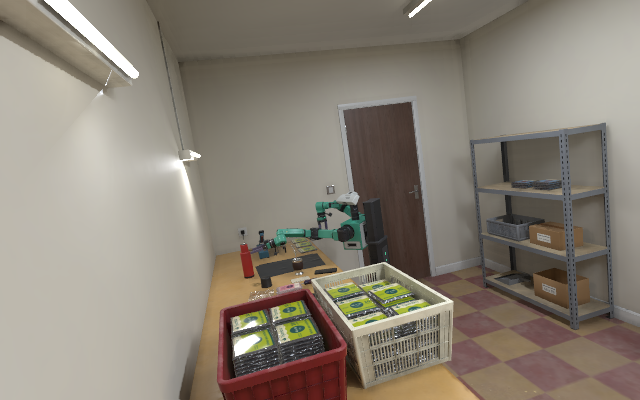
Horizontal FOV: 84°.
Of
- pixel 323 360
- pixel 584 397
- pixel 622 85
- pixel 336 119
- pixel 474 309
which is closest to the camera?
pixel 323 360

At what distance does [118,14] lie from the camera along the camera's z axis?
133.8cm

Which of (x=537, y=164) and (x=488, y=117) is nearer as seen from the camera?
(x=537, y=164)

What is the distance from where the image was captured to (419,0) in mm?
2539

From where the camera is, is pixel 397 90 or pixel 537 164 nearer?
pixel 537 164

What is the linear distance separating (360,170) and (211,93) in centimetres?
167.0

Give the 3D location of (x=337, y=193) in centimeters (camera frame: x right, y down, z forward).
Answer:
(18.5, -6.9, 372.8)

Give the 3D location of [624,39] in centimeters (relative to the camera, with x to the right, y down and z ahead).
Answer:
(203.0, -107.0, 235.6)

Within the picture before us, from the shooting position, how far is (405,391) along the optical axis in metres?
1.191

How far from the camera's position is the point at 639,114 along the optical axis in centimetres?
234.7

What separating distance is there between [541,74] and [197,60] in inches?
119.81

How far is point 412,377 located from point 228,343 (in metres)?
0.714

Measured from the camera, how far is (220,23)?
99.56 inches

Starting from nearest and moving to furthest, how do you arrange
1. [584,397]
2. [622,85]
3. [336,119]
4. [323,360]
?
[323,360] → [584,397] → [622,85] → [336,119]

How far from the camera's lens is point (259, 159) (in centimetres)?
350.3

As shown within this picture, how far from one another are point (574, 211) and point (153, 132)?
317.9 centimetres

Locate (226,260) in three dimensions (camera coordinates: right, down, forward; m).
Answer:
(-0.855, 0.553, 3.230)

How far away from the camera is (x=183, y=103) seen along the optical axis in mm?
3079

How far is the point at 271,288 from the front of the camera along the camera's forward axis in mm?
2346

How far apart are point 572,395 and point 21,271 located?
263.3 cm

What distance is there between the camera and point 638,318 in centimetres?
256.6

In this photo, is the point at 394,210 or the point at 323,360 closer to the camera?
the point at 323,360

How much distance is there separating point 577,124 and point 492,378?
2.027 m
